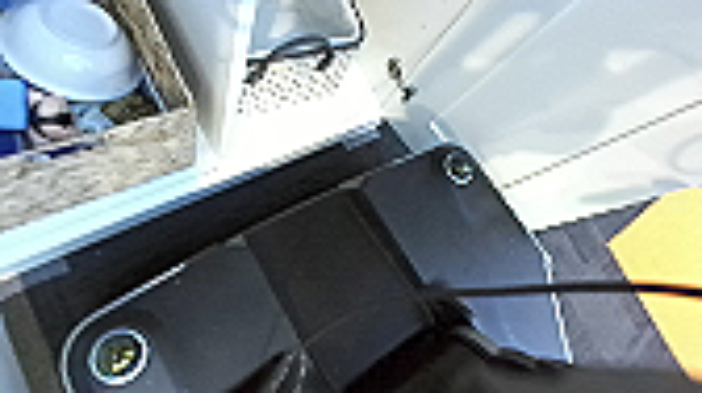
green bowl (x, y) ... green bowl not found
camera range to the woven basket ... 47.2 cm
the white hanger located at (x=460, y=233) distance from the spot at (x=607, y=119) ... not in the image
